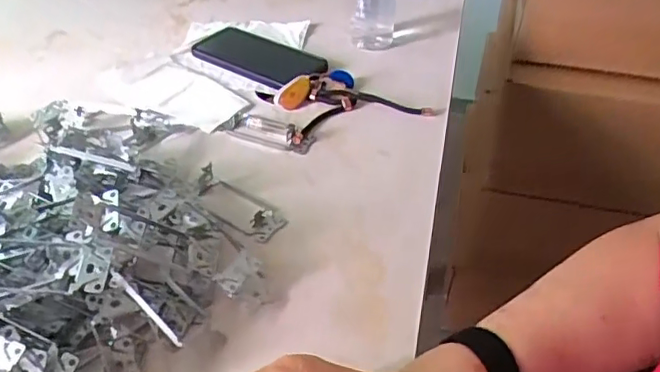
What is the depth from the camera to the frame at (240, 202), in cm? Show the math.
Edges: (197, 179), (276, 233)
Physical size parallel to the image plane ≈ 8.4 cm
Apparent size = √((276 − 197)² + (233 − 179)²) = 96 px
Focal length ≈ 570 px
Distance from the camera = focal length × physical size ÷ apparent size = 570 × 8.4 ÷ 96 = 49.9 cm
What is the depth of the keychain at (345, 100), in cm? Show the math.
Edges: (292, 141), (436, 112)
Physical size parallel to the image plane ≈ 16.3 cm
Apparent size = √((436 − 292)² + (141 − 112)²) = 147 px
Distance from the camera = focal length × physical size ÷ apparent size = 570 × 16.3 ÷ 147 = 63.2 cm
